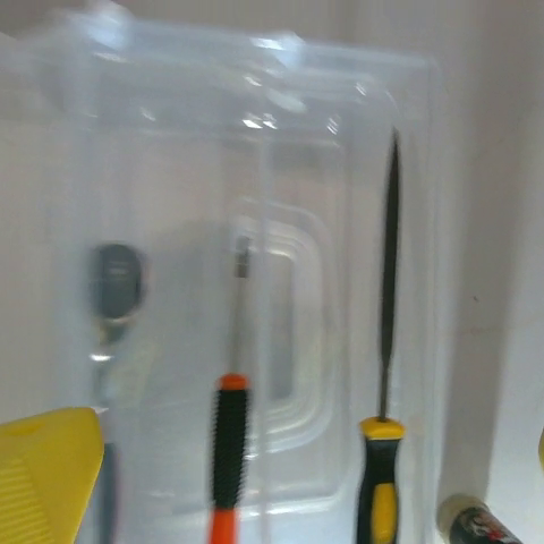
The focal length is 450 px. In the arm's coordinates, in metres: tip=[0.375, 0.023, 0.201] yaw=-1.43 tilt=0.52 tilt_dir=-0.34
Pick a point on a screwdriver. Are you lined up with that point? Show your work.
Screwdriver: pixel (230, 431)
Spot straight below the gripper: (242, 322)
Offset right in the picture ≈ -0.015 m
Offset up in the picture ≈ -0.024 m
Picture right, in the arm's axes = (cos(yaw), sin(yaw)) = (cos(-1.43), sin(-1.43)) = (0.140, -0.990)
Picture up, in the arm's axes = (-sin(yaw), cos(yaw)) = (0.990, 0.140)
Move = offset right × picture right + offset up × picture up = -0.015 × (0.140, -0.990) + (-0.024) × (0.990, 0.140) = (-0.026, 0.011) m
Target = tip + move = (0.375, 0.023) + (-0.026, 0.011) = (0.349, 0.034) m
Distance to move = √((-0.026)² + 0.011²) = 0.028 m
Lined up (within 0.02 m)? 0.028 ≥ 0.02, so no
